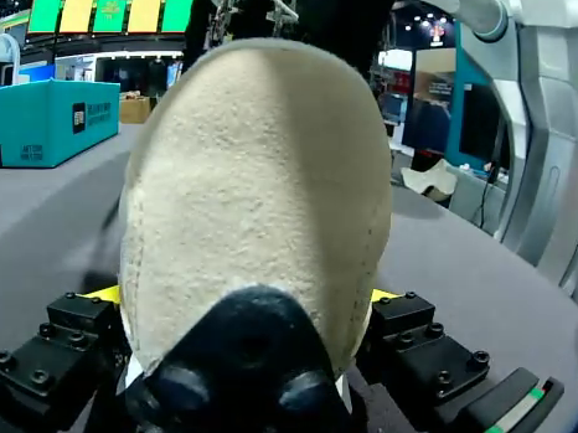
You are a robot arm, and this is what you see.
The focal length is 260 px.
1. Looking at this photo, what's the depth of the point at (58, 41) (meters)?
It's 2.71m away.
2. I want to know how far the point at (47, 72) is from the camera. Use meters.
Roughly 2.88m.
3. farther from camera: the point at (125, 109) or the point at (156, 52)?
The point at (156, 52) is the more distant one.
